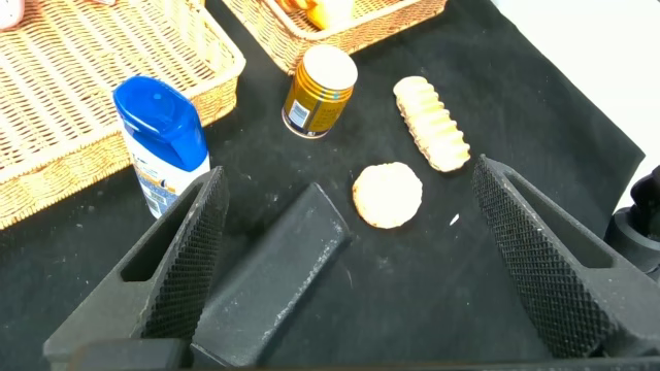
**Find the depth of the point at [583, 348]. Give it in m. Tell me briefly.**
Seen from the camera, the point at [583, 348] lies at a depth of 0.077 m.

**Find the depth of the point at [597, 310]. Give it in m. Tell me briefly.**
Seen from the camera, the point at [597, 310] lies at a depth of 0.072 m.

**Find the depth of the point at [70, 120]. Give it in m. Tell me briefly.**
Seen from the camera, the point at [70, 120] lies at a depth of 0.315 m.

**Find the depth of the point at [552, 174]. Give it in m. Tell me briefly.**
Seen from the camera, the point at [552, 174] lies at a depth of 0.532 m.

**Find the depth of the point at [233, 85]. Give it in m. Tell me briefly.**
Seen from the camera, the point at [233, 85] lies at a depth of 0.343 m.

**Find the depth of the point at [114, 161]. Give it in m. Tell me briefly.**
Seen from the camera, the point at [114, 161] lies at a depth of 0.301 m.

